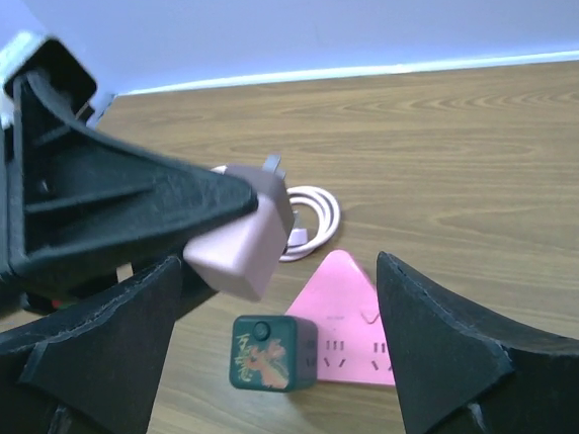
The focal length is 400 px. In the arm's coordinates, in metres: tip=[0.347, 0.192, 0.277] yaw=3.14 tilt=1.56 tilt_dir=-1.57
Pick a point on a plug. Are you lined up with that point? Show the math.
Plug: at (234, 257)
Going straight down, the gripper lands at: (393, 413)
Gap right in the image ≈ -0.013 m
Gap up in the image ≈ 0.001 m
Image right, in the arm's axes = (cos(yaw), sin(yaw)) = (cos(3.14), sin(3.14)) = (-1.000, 0.002)
Image up, in the arm's axes = (-sin(yaw), cos(yaw)) = (-0.002, -1.000)
Move = gap right × image right + gap up × image up = -0.013 × (-1.000, 0.002) + 0.001 × (-0.002, -1.000) = (0.013, -0.001) m
Goal = tip + move = (0.347, 0.192) + (0.013, -0.001) = (0.360, 0.191) m
Length of the move = √(0.013² + (-0.001)²) = 0.013 m
Lined up (within 0.02 m)? 0.013 < 0.02, so yes
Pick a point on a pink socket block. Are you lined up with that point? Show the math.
Pink socket block: at (337, 297)
Going straight down, the gripper lands at: (393, 413)
Gap right in the image ≈ -0.027 m
Gap up in the image ≈ 0.090 m
Image right, in the arm's axes = (cos(yaw), sin(yaw)) = (cos(3.14), sin(3.14)) = (-1.000, 0.002)
Image up, in the arm's axes = (-sin(yaw), cos(yaw)) = (-0.002, -1.000)
Move = gap right × image right + gap up × image up = -0.027 × (-1.000, 0.002) + 0.090 × (-0.002, -1.000) = (0.027, -0.090) m
Goal = tip + move = (0.347, 0.192) + (0.027, -0.090) = (0.374, 0.102) m
Length of the move = √(0.027² + (-0.090)²) = 0.094 m
Lined up (within 0.02 m)? 0.094 ≥ 0.02, so no
